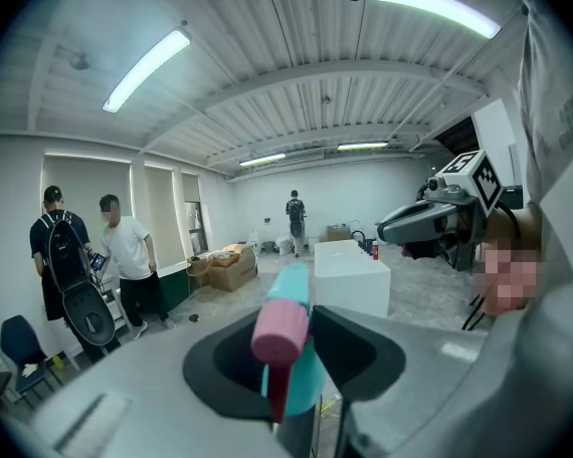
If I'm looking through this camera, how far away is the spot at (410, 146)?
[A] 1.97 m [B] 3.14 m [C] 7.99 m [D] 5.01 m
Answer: [B]
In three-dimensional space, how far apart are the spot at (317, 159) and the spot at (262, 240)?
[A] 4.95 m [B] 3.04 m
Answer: [B]
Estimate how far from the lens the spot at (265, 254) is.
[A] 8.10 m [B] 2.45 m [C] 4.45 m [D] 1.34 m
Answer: [C]
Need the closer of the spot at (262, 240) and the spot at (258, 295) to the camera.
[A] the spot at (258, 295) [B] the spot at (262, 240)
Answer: [A]
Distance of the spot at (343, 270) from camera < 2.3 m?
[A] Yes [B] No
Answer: [A]
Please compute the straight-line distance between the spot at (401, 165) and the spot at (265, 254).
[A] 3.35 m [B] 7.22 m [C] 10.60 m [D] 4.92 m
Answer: [D]
